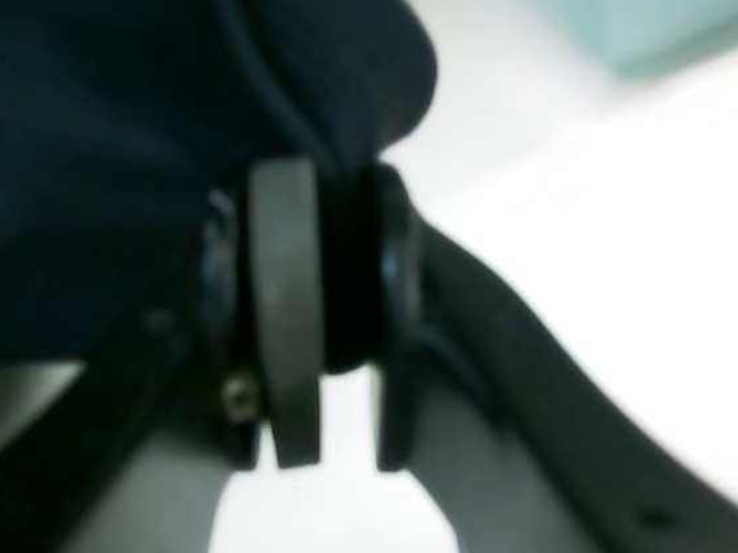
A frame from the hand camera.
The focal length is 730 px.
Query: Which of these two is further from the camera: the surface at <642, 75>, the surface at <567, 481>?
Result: The surface at <642, 75>.
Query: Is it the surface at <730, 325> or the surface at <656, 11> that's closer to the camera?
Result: I'd say the surface at <656, 11>.
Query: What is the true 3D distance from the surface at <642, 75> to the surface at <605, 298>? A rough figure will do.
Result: Best guess: 75 millimetres.
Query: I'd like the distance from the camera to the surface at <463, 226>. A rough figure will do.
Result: Looks like 240 millimetres.
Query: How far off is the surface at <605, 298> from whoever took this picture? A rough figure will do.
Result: The surface at <605, 298> sits about 254 millimetres away.
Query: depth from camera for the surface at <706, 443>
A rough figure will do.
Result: Looks like 261 millimetres.
